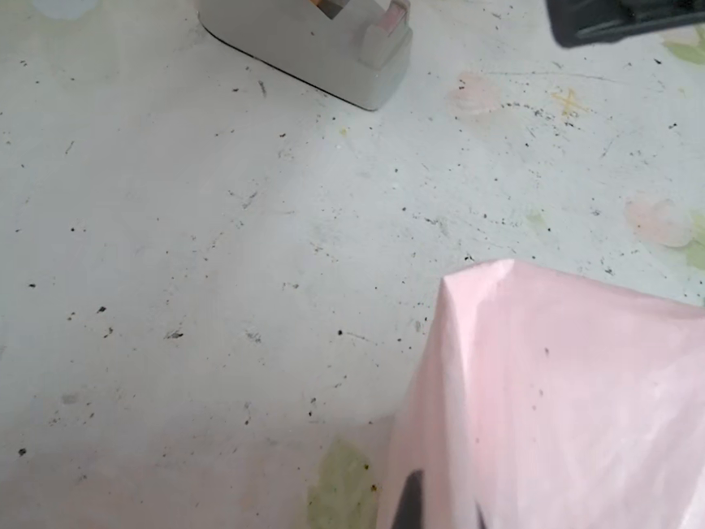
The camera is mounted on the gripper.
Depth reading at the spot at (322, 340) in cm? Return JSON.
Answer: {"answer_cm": 24.9}
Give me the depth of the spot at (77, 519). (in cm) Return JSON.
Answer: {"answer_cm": 21.6}
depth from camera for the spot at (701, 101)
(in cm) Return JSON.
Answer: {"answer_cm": 34.6}
